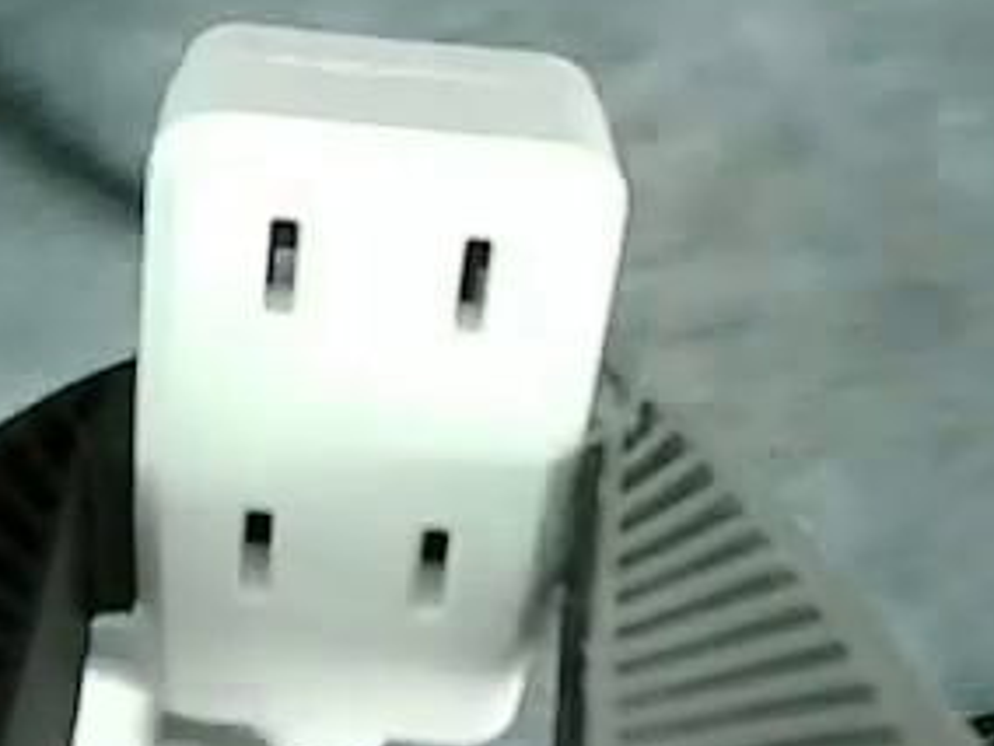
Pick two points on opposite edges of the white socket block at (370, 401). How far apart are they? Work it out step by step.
True span ≈ 3.1 cm
Edge pixels: (139, 379), (585, 422)
Span in the image = √((585 - 139)² + (422 - 379)²) = 448 px
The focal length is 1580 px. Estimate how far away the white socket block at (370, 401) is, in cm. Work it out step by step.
Depth = focal length · true span / span in the image = 1580 · 3.1 / 448 = 10.9 cm
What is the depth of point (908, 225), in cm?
17.1
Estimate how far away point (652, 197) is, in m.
0.169
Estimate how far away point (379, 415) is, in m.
0.109
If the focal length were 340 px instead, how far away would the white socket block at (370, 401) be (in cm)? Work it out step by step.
Depth = focal length · true span / span in the image = 340 · 3.1 / 448 = 2.4 cm
